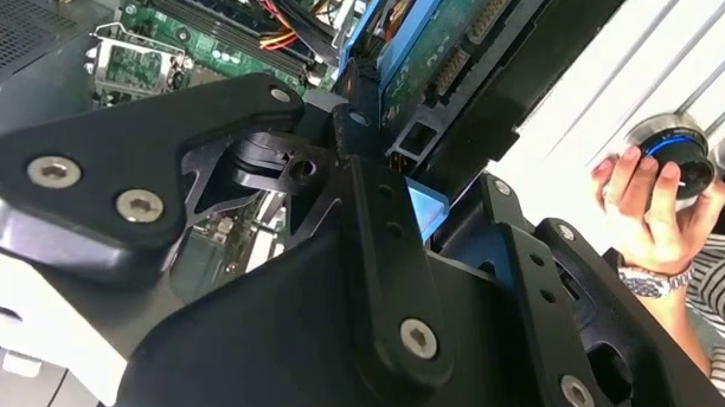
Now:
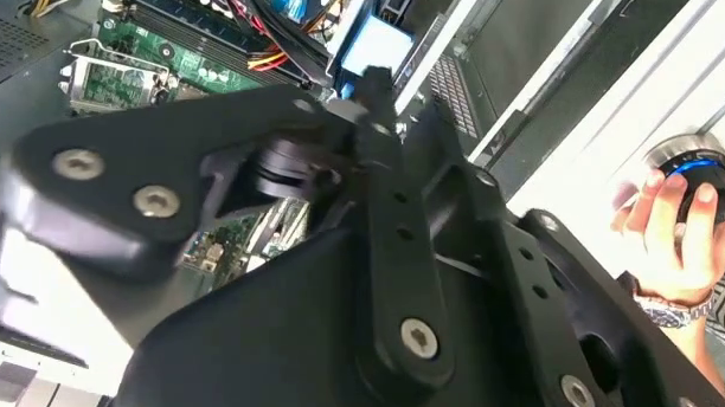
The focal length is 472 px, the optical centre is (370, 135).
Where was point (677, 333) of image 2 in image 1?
[656, 302]
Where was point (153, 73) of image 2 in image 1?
[170, 56]
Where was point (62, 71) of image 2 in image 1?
[87, 53]
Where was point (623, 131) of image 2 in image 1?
[607, 111]
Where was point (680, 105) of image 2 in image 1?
[659, 86]
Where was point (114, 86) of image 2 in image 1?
[133, 68]
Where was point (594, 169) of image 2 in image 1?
[580, 147]
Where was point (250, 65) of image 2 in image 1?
[262, 45]
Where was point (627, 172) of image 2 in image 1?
[611, 150]
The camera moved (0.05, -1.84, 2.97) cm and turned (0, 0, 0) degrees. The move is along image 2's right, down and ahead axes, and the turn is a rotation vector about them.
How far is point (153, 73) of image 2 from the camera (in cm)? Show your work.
Match in image 1: (170, 56)
Lens distortion: small
Corrected for the turn = (170, 56) rotated by (0, 0, 0) degrees = (170, 56)
Disparity in x = 170 - 153 = 17 px
Pixels from centre = 170 - 370 = -200 px
Depth = (focal length * move right - pixels from centre * move ahead) / disparity = (472 * 0.05 - (-200) * 2.97) / 17 = (23.6 - (-594)) / 17 = 617.6 / 17 = 36.3 cm
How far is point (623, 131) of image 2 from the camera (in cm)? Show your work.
Match in image 1: (607, 111)
Lens distortion: small
Corrected for the turn = (607, 111) rotated by (0, 0, 0) degrees = (607, 111)
Disparity in y = 111 - 131 = -20 px
Pixels from centre = 111 - 135 = -24 px
Depth = (focal length * move down - pixels from centre * move ahead) / disparity = (472 * (-1.84) - (-24) * 2.97) / (-20) = (-868.48 - (-71.28)) / (-20) = -797.2 / (-20) = 39.9 cm
